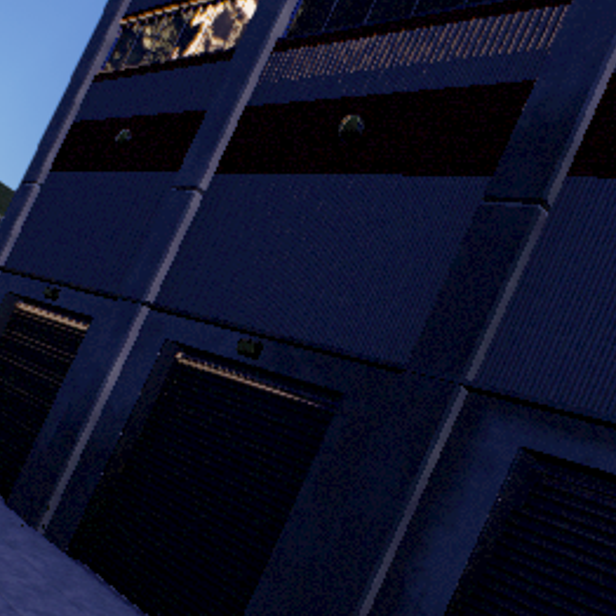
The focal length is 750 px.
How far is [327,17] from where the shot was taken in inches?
633

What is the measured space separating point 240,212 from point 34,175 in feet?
32.1

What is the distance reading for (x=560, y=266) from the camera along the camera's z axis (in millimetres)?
9450

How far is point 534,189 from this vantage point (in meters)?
10.1

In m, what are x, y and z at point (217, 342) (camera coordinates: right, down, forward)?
(-1.56, 0.70, 13.47)

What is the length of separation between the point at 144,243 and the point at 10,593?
8402mm

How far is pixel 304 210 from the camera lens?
44.4 feet

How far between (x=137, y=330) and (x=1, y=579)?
6.25 m

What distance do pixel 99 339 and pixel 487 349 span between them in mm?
9044

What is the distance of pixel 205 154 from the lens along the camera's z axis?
16.3 meters

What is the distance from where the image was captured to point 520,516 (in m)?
8.45

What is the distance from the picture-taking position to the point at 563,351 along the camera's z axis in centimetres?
882

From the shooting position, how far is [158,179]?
694 inches

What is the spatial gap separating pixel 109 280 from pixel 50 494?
496cm

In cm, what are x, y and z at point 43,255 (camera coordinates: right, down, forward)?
(-662, -110, 2008)

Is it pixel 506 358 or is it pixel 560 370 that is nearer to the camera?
pixel 560 370

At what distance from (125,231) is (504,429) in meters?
11.3

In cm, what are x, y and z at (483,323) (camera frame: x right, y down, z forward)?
(221, 26, 954)

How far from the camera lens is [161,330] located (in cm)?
1487
